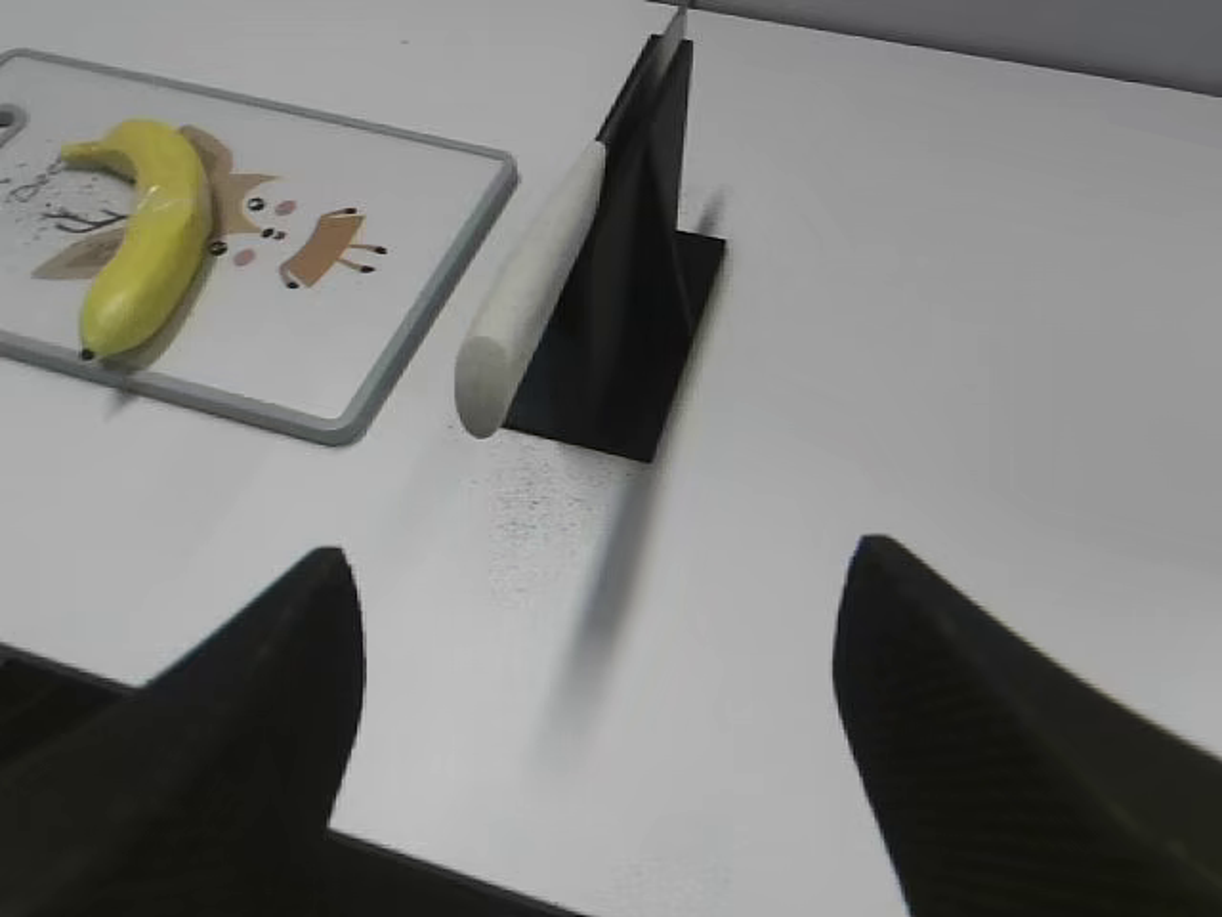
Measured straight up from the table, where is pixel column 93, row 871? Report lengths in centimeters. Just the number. 28.6
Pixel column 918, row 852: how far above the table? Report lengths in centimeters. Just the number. 24.9
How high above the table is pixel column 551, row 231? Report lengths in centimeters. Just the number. 14.1
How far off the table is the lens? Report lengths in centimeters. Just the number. 35.4
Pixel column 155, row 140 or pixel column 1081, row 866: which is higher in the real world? pixel column 1081, row 866
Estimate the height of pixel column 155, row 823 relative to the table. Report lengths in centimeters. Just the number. 28.1
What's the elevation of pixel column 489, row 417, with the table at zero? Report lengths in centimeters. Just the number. 12.5
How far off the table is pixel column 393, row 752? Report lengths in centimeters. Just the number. 0.0
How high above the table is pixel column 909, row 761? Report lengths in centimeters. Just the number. 25.2
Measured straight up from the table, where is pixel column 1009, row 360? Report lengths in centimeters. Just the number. 0.0
